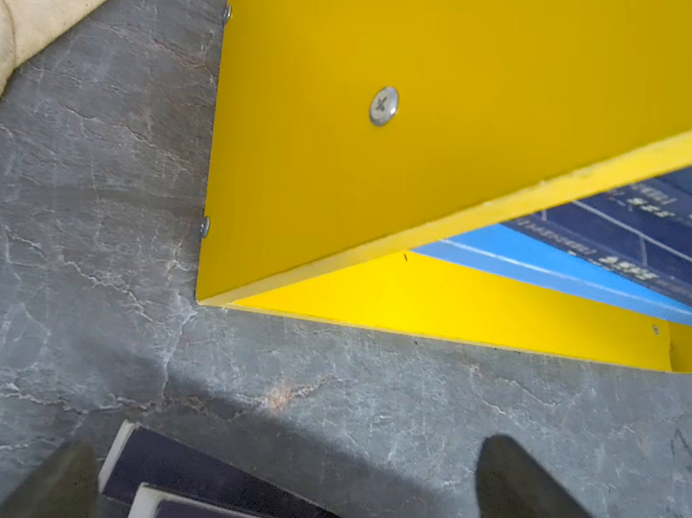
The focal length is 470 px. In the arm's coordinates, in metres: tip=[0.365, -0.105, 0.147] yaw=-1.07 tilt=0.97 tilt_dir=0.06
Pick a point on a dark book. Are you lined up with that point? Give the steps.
Dark book: pixel (670, 257)
Where the gripper would land if lowered straight down: (118, 438)
Error right in the picture ~ 0.128 m
Error up in the picture ~ 0.051 m
Picture right, in the arm's axes = (cos(yaw), sin(yaw)) = (cos(-1.07), sin(-1.07)) = (0.480, -0.877)
Picture up, in the arm's axes = (-sin(yaw), cos(yaw)) = (0.877, 0.480)
Move = error right * picture right + error up * picture up = 0.128 * (0.480, -0.877) + 0.051 * (0.877, 0.480) = (0.106, -0.088) m
New position = tip + move = (0.365, -0.105) + (0.106, -0.088) = (0.471, -0.193) m
Distance to move = sqrt(0.106**2 + (-0.088)**2) = 0.138 m
Lined up (within 0.02 m)? 0.138 >= 0.02, so no
